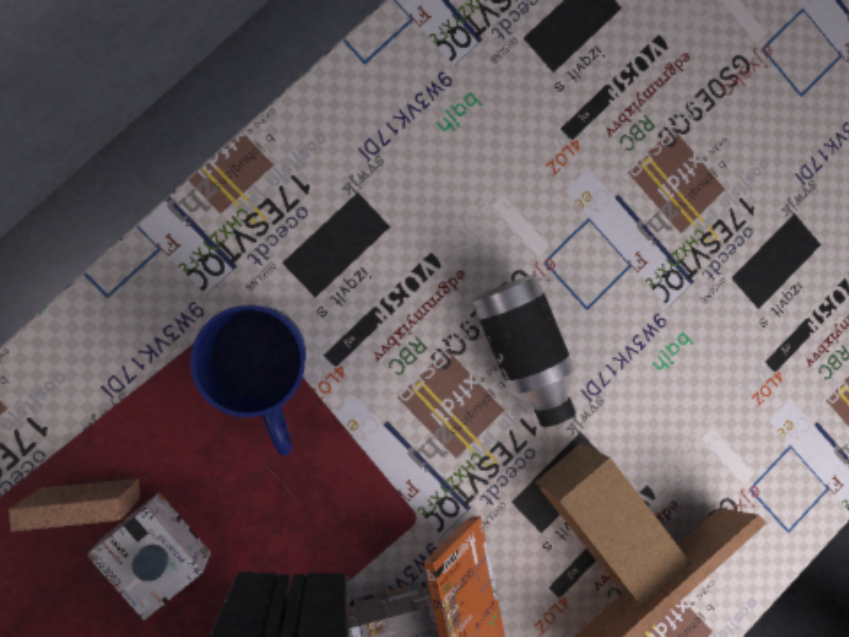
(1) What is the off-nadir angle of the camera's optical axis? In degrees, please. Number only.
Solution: 10
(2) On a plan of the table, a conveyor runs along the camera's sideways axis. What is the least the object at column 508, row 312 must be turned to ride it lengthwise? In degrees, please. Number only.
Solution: 67
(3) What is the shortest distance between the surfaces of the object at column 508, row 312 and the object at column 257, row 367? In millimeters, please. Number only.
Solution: 133
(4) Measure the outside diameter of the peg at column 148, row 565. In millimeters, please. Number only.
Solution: 23
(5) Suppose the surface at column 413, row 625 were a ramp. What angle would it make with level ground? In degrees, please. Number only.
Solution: 0
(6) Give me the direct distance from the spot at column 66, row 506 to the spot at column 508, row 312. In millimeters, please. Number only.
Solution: 336
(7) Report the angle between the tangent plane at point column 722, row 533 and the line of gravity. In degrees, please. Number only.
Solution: 16
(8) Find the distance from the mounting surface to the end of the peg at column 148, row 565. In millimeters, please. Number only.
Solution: 9
